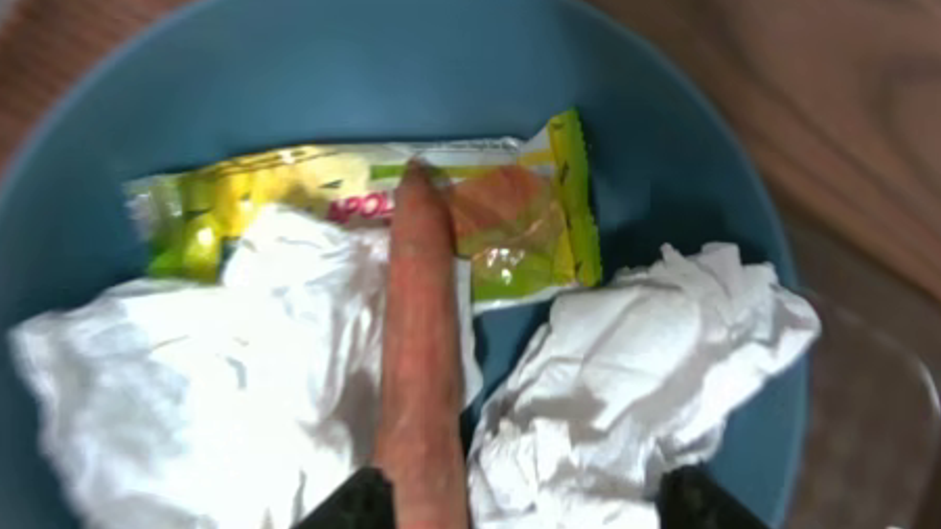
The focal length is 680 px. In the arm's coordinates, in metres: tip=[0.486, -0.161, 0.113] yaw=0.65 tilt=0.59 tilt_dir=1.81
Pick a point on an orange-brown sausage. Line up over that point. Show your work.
Orange-brown sausage: pixel (417, 452)
Going straight down, the gripper lands at: (436, 421)
Error right in the image ≈ -0.005 m
Error up in the image ≈ -0.008 m
Image right, in the arm's axes = (cos(yaw), sin(yaw)) = (cos(0.65), sin(0.65)) = (0.796, 0.605)
Image up, in the arm's axes = (-sin(yaw), cos(yaw)) = (-0.605, 0.796)
Move = error right × image right + error up × image up = -0.005 × (0.796, 0.605) + (-0.008) × (-0.605, 0.796) = (0.001, -0.009) m
Target = tip + move = (0.486, -0.161) + (0.001, -0.009) = (0.487, -0.170) m
Length of the move = √(0.001² + (-0.009)²) = 0.009 m
Lined up to begin with (within 0.02 m)? 0.009 < 0.02, so yes
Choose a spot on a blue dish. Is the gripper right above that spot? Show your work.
Blue dish: pixel (356, 49)
Going straight down, the gripper lands at: (436, 421)
Error right in the image ≈ -0.021 m
Error up in the image ≈ 0.098 m
Image right, in the arm's axes = (cos(yaw), sin(yaw)) = (cos(0.65), sin(0.65)) = (0.796, 0.605)
Image up, in the arm's axes = (-sin(yaw), cos(yaw)) = (-0.605, 0.796)
Move = error right × image right + error up × image up = -0.021 × (0.796, 0.605) + 0.098 × (-0.605, 0.796) = (-0.076, 0.065) m
Target = tip + move = (0.486, -0.161) + (-0.076, 0.065) = (0.410, -0.096) m
Length of the move = √((-0.076)² + 0.065²) = 0.100 m
Lined up (within 0.02 m)? 0.100 ≥ 0.02, so no
